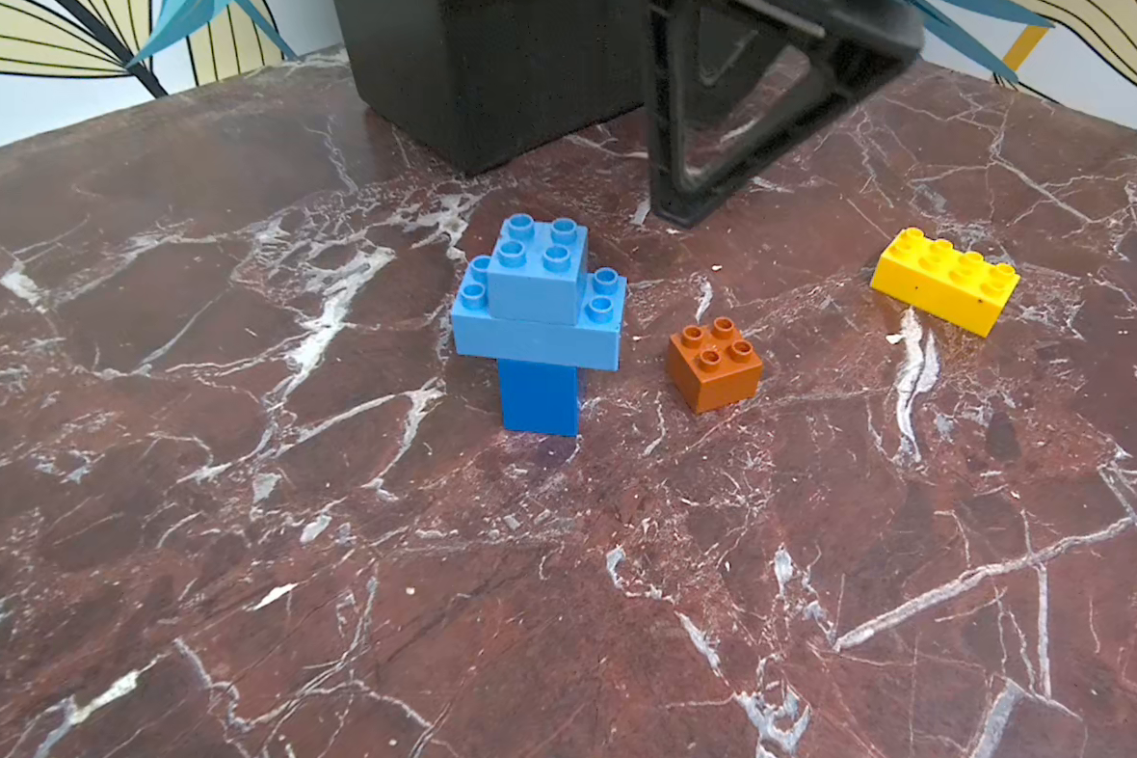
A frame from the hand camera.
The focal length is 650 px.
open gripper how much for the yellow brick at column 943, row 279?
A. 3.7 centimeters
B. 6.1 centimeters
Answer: A.
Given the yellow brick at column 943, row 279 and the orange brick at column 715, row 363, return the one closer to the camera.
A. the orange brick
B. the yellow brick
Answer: A.
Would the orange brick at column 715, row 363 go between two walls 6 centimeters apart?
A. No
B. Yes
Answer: B.
